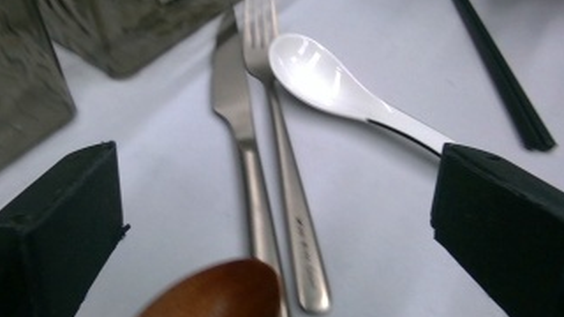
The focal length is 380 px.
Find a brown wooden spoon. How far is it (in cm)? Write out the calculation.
Position in the image: (215, 312)
Edge pixels: (150, 303), (279, 303)
Size in pixels = 279 - 150 = 129 px
Actual size ≈ 4.3 cm
Depth = focal length × actual size / size in pixels = 380 × 4.3 / 129 = 12.7 cm
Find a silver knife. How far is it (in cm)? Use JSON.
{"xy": [231, 97], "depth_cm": 21.1}
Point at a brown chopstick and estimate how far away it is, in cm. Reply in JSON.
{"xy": [534, 134], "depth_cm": 20.5}
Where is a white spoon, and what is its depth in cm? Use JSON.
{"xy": [312, 73], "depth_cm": 21.0}
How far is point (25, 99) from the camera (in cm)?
16.9
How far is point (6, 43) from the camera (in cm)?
14.9
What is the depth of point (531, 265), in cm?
6.9
